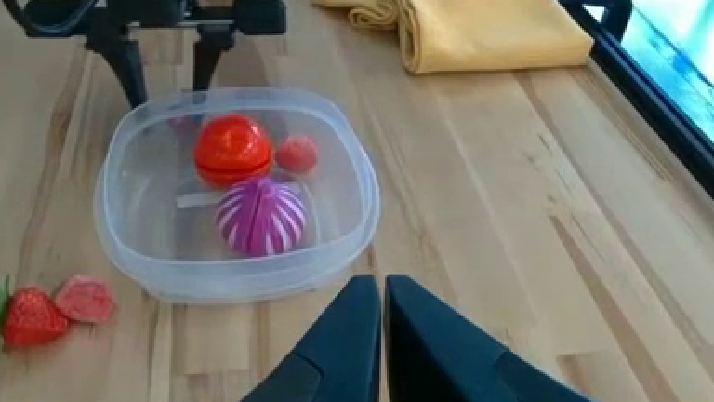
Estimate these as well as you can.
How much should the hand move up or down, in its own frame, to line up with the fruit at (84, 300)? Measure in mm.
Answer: 124mm down.
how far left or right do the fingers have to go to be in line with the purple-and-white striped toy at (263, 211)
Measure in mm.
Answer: 53mm left.
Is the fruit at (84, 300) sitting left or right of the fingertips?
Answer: Left.
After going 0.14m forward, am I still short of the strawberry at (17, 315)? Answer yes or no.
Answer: Yes.
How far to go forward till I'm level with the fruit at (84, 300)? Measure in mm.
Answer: 212mm.
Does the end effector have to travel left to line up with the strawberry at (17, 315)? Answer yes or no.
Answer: Yes.
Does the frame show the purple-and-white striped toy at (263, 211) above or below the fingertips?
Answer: Above.
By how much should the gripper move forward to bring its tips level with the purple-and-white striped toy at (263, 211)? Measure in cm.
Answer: 26.4cm.
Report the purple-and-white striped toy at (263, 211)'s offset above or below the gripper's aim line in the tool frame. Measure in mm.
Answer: 88mm down.
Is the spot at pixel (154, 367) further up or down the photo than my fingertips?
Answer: Down.
